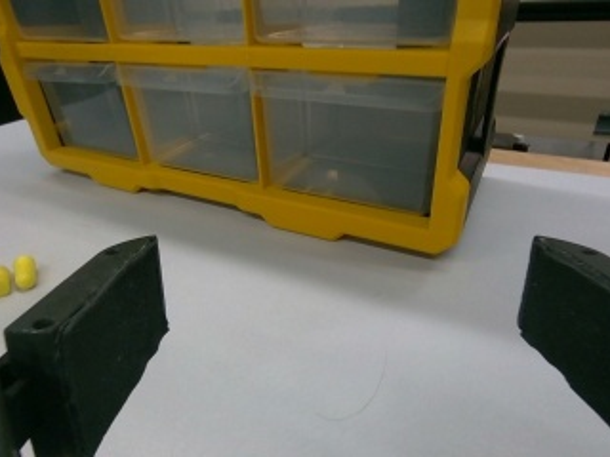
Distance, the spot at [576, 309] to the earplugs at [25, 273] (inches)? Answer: The actual distance between the spot at [576, 309] and the earplugs at [25, 273] is close to 10.7 in.
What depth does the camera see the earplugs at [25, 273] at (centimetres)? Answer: From the viewpoint of this photo, the earplugs at [25, 273] is 24.3 cm away.
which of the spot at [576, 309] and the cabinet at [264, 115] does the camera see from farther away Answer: Depth comparison of the spot at [576, 309] and the cabinet at [264, 115]: the farther is the cabinet at [264, 115].
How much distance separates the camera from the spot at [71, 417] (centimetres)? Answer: Looking through the camera, the spot at [71, 417] is about 6.1 cm away.
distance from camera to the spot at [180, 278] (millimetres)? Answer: Looking through the camera, the spot at [180, 278] is about 246 mm away.
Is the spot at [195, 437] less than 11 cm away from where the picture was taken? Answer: No.
